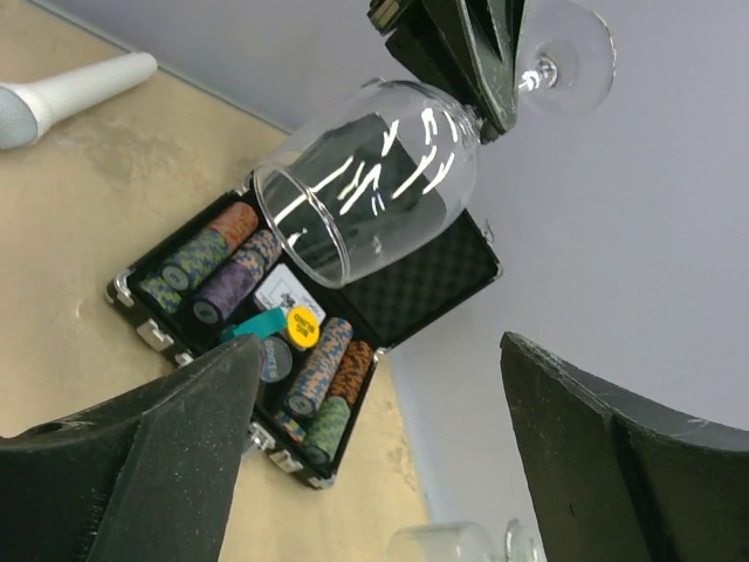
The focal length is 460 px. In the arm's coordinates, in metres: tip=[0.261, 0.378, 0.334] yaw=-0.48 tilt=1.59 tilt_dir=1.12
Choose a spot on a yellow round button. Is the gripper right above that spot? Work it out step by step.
Yellow round button: pixel (302, 328)
Where the gripper would land: (3, 517)
Error right in the image ≈ 0.188 m
Error up in the image ≈ 0.243 m
Image right, in the arm's axes = (cos(yaw), sin(yaw)) = (cos(-0.48), sin(-0.48)) = (0.887, -0.462)
Image up, in the arm's axes = (-sin(yaw), cos(yaw)) = (0.462, 0.887)
Move = error right × image right + error up × image up = 0.188 × (0.887, -0.462) + 0.243 × (0.462, 0.887) = (0.279, 0.129) m
Goal = tip + move = (0.261, 0.378) + (0.279, 0.129) = (0.540, 0.507) m
Length of the move = √(0.279² + 0.129²) = 0.307 m
Lined up (within 0.02 m)? 0.307 ≥ 0.02, so no
